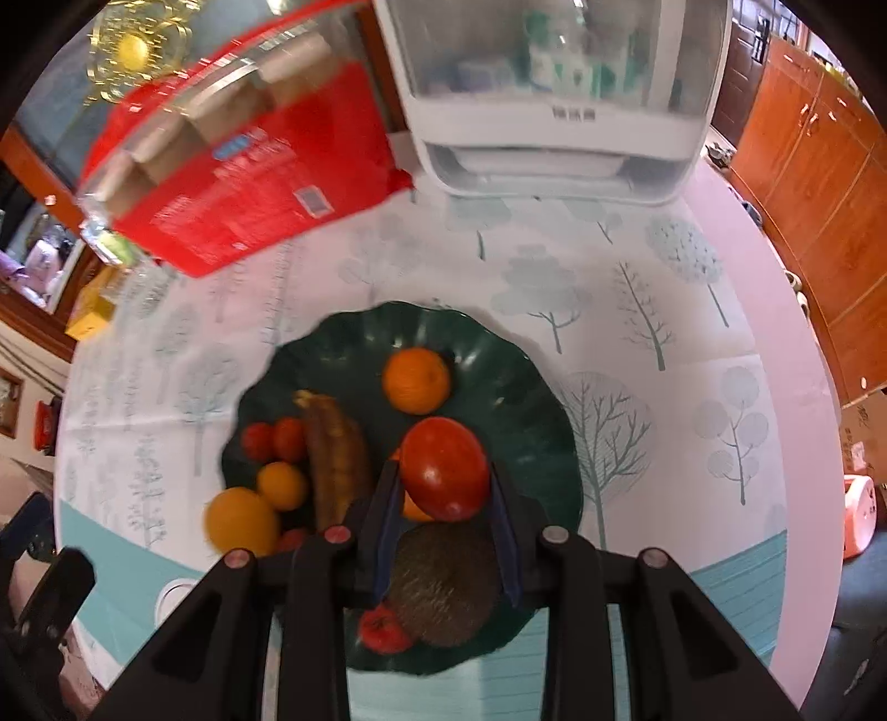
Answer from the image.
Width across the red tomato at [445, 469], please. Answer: ~2.9 centimetres
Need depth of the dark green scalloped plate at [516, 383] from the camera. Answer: ~19.8 centimetres
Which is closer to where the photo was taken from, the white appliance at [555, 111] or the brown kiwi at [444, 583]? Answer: The brown kiwi
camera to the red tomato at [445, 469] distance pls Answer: ~10.3 centimetres
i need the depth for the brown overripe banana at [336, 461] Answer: ~17.6 centimetres
